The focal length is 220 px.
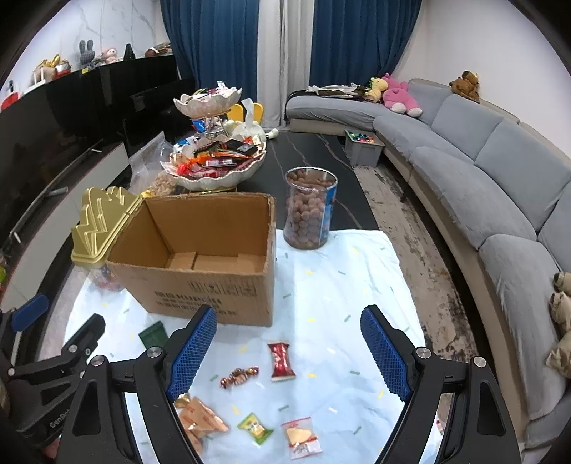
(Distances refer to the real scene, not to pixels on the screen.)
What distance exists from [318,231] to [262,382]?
0.937ft

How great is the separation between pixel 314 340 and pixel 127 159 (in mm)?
1830

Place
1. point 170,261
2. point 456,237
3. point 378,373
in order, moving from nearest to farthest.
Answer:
point 378,373
point 170,261
point 456,237

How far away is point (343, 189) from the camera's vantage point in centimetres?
62.6

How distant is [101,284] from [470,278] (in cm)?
119.8

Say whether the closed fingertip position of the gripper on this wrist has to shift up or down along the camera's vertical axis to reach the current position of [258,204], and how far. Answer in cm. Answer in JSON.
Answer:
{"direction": "up", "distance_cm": 10.0}

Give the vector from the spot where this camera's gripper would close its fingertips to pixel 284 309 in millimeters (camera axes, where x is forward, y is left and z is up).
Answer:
(229, 8, -71)

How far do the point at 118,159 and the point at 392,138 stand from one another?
1.988 meters

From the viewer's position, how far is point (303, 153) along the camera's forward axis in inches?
31.27

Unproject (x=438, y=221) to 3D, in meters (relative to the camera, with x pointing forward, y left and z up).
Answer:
(0.910, -0.742, 0.120)

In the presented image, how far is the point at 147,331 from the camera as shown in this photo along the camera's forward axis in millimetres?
302

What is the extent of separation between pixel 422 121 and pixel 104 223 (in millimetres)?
2383

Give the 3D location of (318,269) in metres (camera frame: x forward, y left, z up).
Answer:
(0.417, -0.057, -0.045)

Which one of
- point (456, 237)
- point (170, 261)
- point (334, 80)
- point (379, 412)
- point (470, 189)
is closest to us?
point (379, 412)

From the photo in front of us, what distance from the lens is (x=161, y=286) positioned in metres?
0.251

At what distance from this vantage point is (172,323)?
1.071 ft

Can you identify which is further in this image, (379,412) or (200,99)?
(200,99)

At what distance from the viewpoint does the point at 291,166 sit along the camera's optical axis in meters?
0.714

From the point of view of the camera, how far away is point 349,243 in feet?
1.504

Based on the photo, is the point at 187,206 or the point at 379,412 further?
the point at 187,206

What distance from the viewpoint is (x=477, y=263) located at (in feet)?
2.049

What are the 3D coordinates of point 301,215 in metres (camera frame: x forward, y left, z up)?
(0.404, -0.022, 0.055)

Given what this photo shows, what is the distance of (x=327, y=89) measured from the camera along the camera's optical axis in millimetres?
1684

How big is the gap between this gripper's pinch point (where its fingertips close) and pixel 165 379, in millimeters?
84

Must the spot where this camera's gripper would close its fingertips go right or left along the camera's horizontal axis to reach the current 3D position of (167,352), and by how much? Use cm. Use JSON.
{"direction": "left", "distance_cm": 5.0}

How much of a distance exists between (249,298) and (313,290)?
0.158 meters

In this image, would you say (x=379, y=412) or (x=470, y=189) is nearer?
(x=379, y=412)
